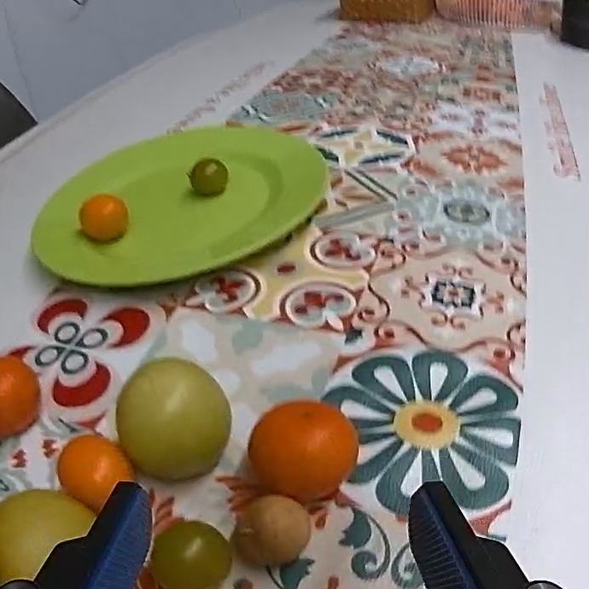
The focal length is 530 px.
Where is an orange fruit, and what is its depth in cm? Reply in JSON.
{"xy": [303, 446], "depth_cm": 18.6}
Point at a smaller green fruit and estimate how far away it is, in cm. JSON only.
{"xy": [208, 176], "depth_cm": 35.8}
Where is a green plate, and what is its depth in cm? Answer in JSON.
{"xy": [179, 233], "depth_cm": 34.5}
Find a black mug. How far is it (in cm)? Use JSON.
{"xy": [587, 18], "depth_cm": 63.6}
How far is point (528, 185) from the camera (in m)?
0.358
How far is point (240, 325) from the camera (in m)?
0.281
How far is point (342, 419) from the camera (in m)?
0.194
